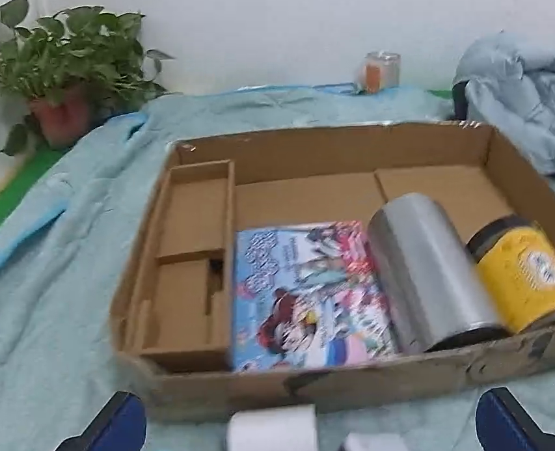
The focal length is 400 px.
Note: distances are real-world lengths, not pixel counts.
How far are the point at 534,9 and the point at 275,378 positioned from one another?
1.186 m

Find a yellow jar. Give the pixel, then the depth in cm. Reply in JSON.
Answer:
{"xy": [527, 276], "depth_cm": 27.2}

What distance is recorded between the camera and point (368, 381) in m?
0.256

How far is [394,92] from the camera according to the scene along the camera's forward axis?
0.892 m

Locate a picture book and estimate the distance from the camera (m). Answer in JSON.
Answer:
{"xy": [309, 293], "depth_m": 0.342}

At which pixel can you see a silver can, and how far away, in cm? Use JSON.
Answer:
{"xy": [429, 273], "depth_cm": 28.9}

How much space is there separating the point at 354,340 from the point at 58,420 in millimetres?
271

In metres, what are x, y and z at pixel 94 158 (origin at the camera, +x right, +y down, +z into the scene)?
(-0.327, -0.126, 0.659)

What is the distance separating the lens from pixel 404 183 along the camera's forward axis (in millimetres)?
527

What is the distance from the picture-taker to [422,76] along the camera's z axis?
990mm

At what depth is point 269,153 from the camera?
544 mm

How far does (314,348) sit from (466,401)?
0.444 feet

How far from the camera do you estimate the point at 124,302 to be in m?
0.310

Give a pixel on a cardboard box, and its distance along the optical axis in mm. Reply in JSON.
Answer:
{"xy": [446, 382], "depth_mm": 269}

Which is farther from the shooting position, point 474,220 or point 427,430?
point 474,220

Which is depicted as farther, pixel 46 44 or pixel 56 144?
pixel 56 144

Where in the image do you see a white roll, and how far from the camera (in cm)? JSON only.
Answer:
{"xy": [273, 442], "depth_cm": 22.3}

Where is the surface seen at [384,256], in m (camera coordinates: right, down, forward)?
(0.093, 0.026, 0.340)

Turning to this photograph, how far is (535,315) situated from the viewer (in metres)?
0.250

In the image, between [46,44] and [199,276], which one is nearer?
[199,276]

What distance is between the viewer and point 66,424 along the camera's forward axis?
28.4cm

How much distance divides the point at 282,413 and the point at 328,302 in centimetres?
11.4

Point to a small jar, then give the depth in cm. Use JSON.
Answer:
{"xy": [380, 71], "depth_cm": 89.6}
